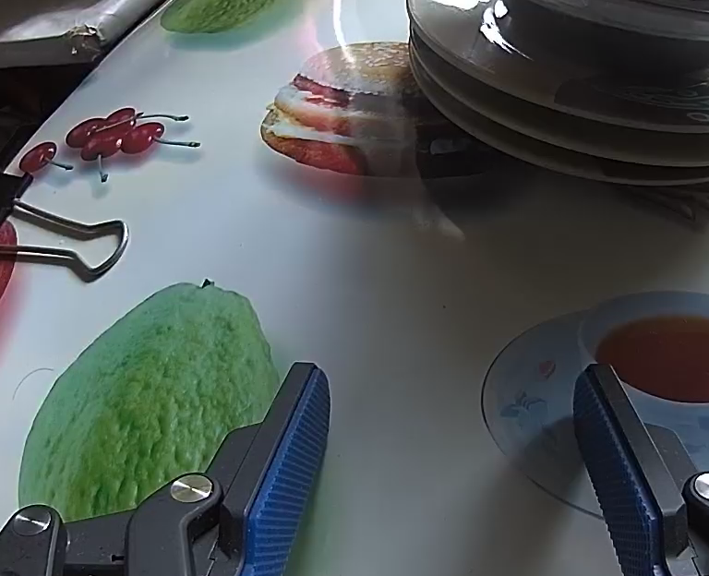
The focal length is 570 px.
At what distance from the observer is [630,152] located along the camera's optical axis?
13.7 cm

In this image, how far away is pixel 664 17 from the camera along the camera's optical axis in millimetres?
121

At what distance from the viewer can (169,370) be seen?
144mm

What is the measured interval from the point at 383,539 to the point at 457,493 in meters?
0.019

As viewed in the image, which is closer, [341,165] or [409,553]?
[409,553]

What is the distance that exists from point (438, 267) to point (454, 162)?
43mm

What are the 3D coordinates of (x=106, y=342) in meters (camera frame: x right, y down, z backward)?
(-0.072, 0.016, -0.152)

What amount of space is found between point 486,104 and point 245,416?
0.349 feet

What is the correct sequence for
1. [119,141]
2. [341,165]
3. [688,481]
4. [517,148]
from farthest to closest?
[119,141] > [341,165] > [517,148] > [688,481]

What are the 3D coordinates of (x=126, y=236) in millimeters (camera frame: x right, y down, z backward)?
(-75, -15, -174)

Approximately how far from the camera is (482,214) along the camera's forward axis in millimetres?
163

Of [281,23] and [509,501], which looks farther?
[281,23]

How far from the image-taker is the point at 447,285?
5.88 inches

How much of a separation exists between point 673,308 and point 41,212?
0.211 meters

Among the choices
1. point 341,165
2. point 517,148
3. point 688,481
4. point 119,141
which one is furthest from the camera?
point 119,141

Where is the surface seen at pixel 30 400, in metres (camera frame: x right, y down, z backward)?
(-0.094, 0.034, -0.143)

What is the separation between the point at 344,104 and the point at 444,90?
0.049 m

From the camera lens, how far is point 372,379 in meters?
0.136

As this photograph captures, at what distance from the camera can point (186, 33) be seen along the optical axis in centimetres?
25.5

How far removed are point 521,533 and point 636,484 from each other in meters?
0.040

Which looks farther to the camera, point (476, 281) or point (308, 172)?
point (308, 172)

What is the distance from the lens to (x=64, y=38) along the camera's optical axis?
0.288 m

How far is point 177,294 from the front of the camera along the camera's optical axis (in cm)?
15.9
